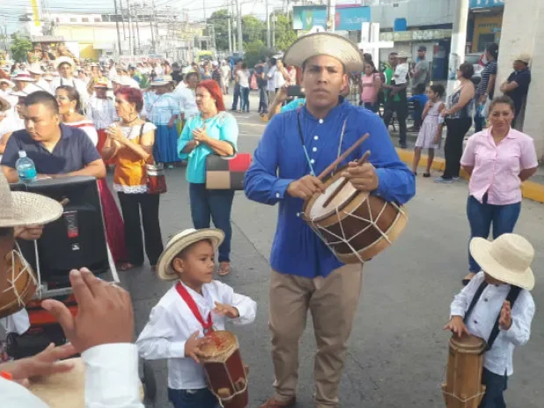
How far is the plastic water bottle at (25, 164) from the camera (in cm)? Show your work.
Edges: (21, 150), (29, 182)
True size ≈ 24.2 cm
Apparent size = sqrt((29 - 21)^2 + (182 - 150)^2) = 33 px
Focal length ≈ 530 px
Distance from the camera = focal length * true size / apparent size = 530 * 24.2 / 33 = 388.7 cm
